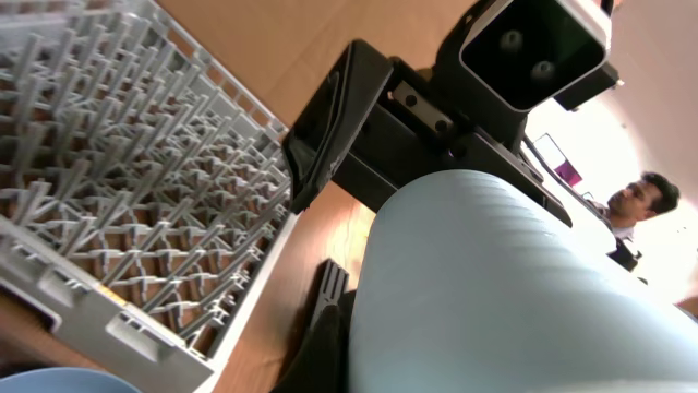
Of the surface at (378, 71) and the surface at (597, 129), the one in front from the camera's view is the surface at (378, 71).
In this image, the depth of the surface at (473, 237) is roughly 70 millimetres.
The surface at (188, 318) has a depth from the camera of 456 millimetres.
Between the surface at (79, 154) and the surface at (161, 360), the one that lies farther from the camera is the surface at (79, 154).
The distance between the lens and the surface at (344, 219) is 904 millimetres.
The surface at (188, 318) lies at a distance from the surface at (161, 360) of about 104 millimetres.
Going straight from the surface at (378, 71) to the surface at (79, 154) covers 480 millimetres.
